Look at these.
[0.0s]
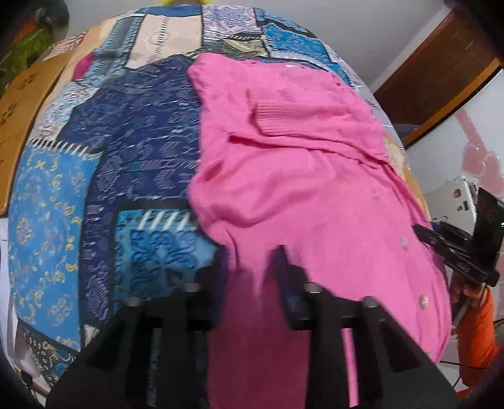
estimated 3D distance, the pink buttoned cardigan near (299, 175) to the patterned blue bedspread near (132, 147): 15.1 cm.
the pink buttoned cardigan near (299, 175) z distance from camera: 15.8 cm.
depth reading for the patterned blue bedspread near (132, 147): 14.6 cm.
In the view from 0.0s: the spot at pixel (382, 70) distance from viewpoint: 147.6 cm.
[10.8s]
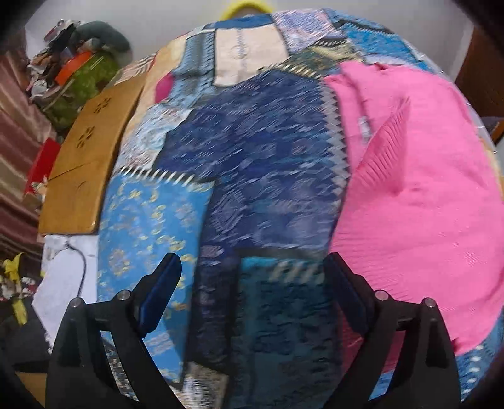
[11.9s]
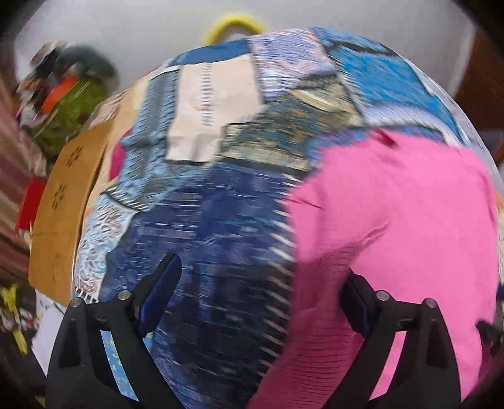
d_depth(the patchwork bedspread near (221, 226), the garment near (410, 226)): 5.5 cm.
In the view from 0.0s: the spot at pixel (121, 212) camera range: 12.2 cm.
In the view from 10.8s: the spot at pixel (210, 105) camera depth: 23.2 cm.
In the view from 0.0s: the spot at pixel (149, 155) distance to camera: 14.2 cm.
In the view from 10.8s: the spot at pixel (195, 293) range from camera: 14.4 cm.
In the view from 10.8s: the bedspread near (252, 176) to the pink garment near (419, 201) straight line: 13.9 cm.
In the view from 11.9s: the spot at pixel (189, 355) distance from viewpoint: 10.7 cm.
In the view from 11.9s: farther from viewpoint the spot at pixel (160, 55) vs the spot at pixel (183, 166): The spot at pixel (160, 55).
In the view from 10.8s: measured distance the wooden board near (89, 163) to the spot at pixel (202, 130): 32.8 cm.
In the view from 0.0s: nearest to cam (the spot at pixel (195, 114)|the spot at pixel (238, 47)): The spot at pixel (195, 114).
